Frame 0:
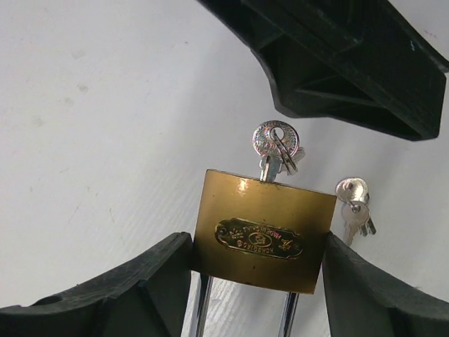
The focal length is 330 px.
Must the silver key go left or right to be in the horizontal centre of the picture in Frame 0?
left

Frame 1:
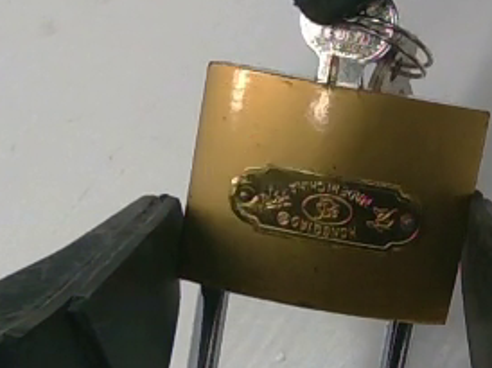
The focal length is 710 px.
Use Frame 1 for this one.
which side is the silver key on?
right

